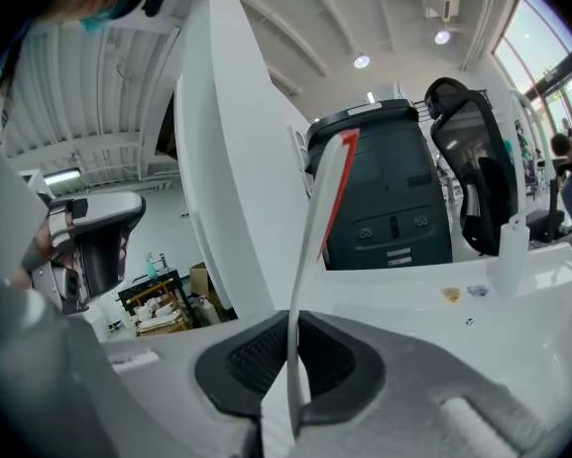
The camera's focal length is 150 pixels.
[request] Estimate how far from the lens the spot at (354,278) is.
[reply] 0.333 m.
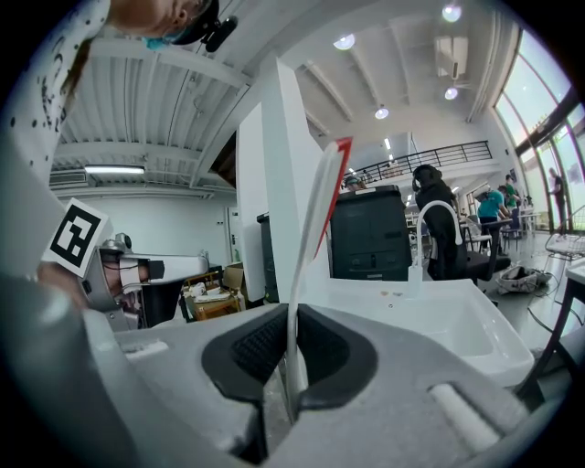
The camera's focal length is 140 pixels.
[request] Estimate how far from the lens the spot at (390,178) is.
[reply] 4.642 m.
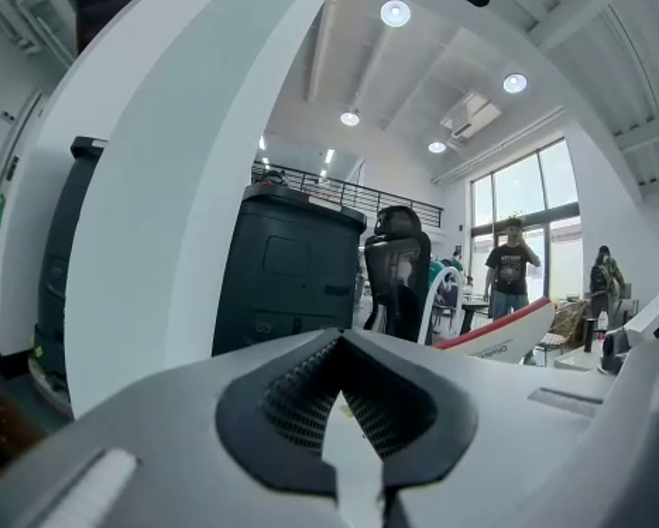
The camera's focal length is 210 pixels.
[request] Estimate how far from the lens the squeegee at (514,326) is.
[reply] 0.157 m.
